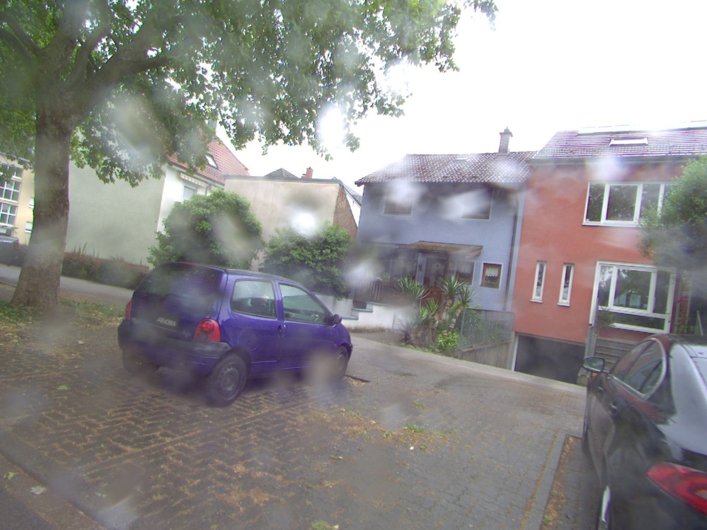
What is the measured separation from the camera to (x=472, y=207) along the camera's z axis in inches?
850

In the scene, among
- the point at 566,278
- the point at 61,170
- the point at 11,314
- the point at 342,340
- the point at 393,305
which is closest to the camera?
the point at 342,340

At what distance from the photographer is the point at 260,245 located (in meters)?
18.9

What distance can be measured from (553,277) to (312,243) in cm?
937

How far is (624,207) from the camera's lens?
705 inches

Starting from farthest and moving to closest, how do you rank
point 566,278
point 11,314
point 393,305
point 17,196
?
1. point 17,196
2. point 393,305
3. point 566,278
4. point 11,314

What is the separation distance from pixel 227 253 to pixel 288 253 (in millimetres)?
2477

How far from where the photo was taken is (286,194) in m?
22.5

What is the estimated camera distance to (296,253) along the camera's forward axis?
57.6ft

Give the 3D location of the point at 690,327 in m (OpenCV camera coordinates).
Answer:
(8.84, 1.58, 11.52)

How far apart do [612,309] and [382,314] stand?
297 inches

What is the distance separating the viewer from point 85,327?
766cm

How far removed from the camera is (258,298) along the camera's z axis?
539 centimetres

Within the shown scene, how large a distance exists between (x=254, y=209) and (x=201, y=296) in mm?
19213

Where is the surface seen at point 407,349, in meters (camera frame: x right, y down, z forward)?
(1.37, 2.04, 10.98)

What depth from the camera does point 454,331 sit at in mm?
12583

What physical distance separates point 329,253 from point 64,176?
10657 mm

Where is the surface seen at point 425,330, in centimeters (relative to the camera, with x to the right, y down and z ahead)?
(204, 178, 1236)

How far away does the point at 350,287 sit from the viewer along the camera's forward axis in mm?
19577

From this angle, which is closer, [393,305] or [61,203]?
[61,203]

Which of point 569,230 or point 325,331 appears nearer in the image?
point 325,331

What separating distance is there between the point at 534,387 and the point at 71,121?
9.83m

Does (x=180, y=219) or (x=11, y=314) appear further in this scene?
(x=180, y=219)
